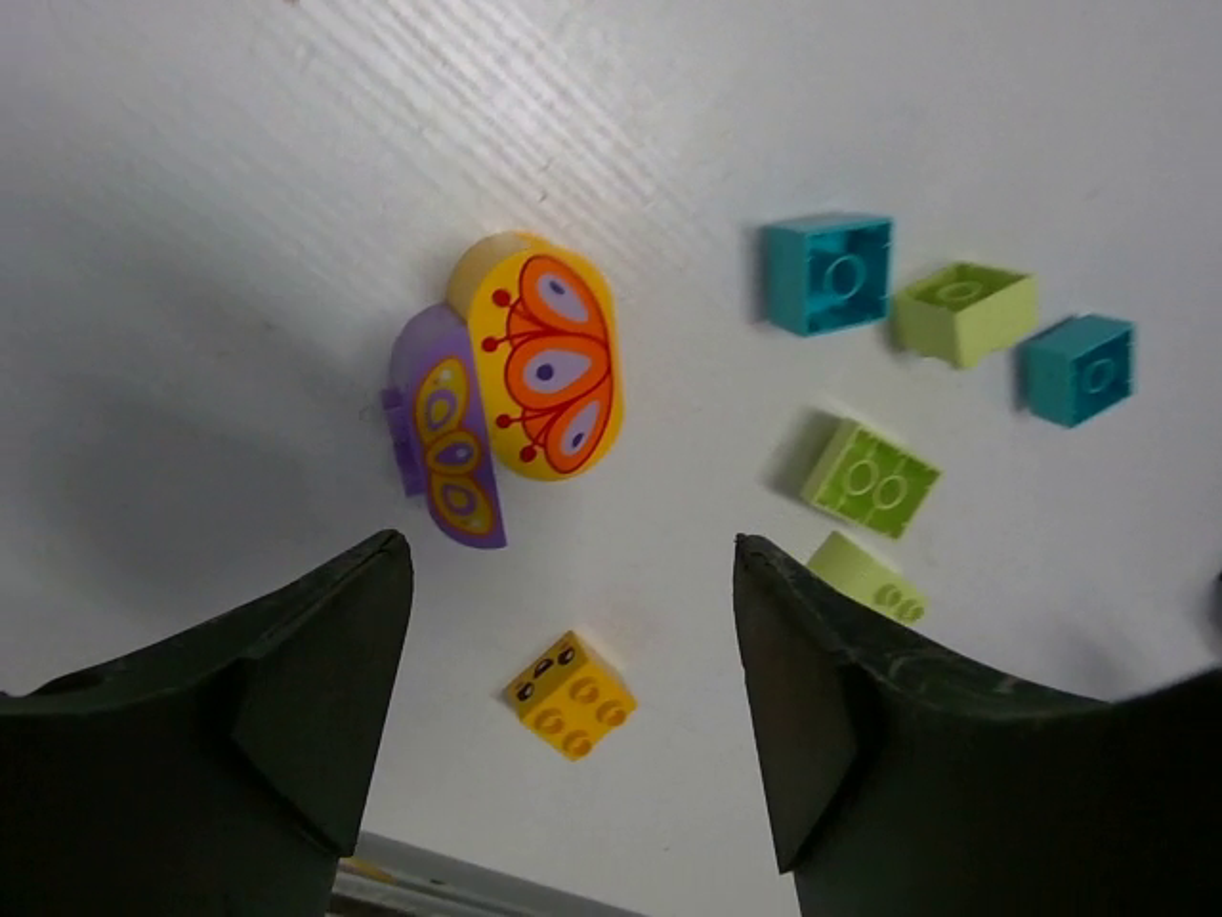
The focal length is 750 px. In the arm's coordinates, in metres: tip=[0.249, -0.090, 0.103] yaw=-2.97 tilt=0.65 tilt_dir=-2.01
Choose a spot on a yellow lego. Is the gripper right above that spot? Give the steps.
Yellow lego: at (569, 698)
Where the gripper would land: (491, 458)
Gap right in the image ≈ 0.027 m
Gap up in the image ≈ -0.097 m
Image right, in the arm's axes = (cos(yaw), sin(yaw)) = (cos(-2.97), sin(-2.97)) = (-0.985, -0.171)
Image up, in the arm's axes = (-sin(yaw), cos(yaw)) = (0.171, -0.985)
Move = gap right × image right + gap up × image up = 0.027 × (-0.985, -0.171) + (-0.097) × (0.171, -0.985) = (-0.043, 0.091) m
New position = tip + move = (0.249, -0.090) + (-0.043, 0.091) = (0.206, 0.001) m
Length of the move = √((-0.043)² + 0.091²) = 0.101 m
Lined up (within 0.02 m)? 0.101 ≥ 0.02, so no
